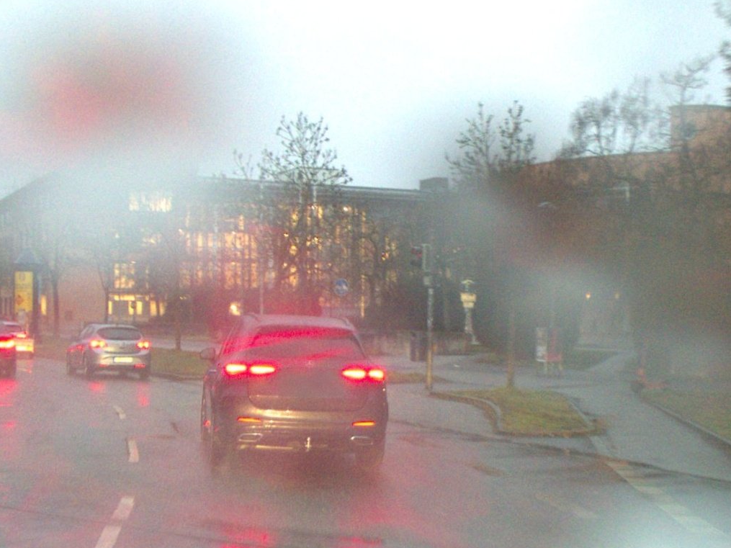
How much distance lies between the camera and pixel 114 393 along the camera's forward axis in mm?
31830

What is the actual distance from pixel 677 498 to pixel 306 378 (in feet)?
12.2

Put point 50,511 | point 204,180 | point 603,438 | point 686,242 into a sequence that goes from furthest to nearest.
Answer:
point 204,180, point 686,242, point 603,438, point 50,511

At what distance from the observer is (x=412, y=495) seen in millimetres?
11372

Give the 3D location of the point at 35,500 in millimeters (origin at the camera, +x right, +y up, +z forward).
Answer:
(-2713, -1774, 9605)

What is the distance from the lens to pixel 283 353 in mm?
11476

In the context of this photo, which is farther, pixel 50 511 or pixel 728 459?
pixel 728 459

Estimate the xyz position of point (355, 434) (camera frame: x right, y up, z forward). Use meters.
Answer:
(-0.10, -1.52, 11.52)

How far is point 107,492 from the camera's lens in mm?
10157

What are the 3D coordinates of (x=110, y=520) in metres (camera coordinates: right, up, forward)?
(-1.91, -1.76, 8.75)

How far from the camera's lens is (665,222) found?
3582 cm

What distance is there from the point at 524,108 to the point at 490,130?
1.08m

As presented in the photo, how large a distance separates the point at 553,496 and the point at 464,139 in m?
15.7

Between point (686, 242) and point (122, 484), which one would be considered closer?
point (122, 484)

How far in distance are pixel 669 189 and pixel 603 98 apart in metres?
6.67

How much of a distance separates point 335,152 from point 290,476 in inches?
1060

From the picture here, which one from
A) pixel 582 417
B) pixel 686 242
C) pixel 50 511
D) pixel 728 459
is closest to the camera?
pixel 50 511

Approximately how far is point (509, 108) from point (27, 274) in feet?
148

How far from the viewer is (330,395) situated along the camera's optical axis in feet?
37.7

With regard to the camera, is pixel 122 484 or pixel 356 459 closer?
pixel 122 484

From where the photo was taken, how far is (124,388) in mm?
31992

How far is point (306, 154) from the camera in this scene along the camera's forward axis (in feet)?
124

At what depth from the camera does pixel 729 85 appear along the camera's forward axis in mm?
13791
